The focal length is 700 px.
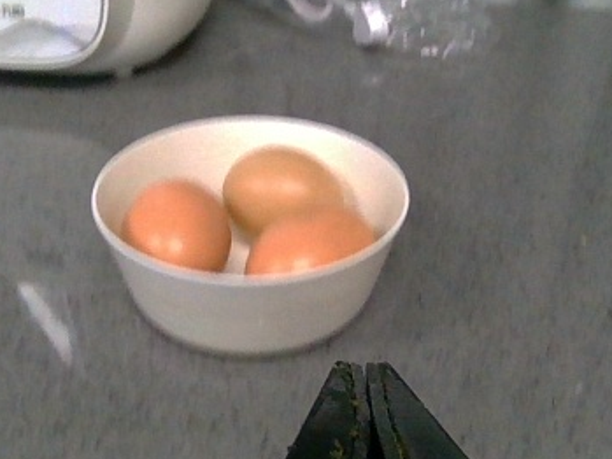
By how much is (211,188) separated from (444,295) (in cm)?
11.0

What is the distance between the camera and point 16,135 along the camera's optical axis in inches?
15.67

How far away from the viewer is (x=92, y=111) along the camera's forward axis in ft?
1.407

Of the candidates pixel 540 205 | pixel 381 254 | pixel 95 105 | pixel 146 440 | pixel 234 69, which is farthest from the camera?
pixel 234 69

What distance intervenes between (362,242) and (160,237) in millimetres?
72

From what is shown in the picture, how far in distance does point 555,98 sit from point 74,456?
15.22 inches

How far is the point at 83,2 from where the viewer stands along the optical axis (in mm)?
408

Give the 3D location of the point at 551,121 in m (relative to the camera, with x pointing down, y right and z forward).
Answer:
(-0.068, 0.153, 0.440)

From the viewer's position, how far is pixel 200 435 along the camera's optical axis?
22.4cm

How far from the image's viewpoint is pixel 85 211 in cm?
33.4

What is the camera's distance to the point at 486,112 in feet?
1.467

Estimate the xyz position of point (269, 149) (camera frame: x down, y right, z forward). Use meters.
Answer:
(-0.034, -0.016, 0.294)

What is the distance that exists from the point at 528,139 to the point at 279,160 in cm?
19.5

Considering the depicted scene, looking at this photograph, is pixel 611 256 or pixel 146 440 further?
pixel 611 256

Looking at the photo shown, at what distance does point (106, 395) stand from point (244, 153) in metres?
0.124

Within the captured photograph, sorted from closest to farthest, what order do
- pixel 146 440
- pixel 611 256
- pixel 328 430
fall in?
pixel 328 430 → pixel 146 440 → pixel 611 256

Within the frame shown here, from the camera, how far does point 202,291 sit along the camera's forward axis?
223 millimetres

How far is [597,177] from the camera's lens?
379 mm

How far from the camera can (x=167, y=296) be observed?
0.765 ft

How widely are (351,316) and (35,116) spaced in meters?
0.264

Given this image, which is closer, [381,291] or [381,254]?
[381,254]

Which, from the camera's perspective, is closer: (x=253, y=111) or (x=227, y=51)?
(x=253, y=111)

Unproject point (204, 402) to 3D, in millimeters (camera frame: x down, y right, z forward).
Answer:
(58, -35, 236)
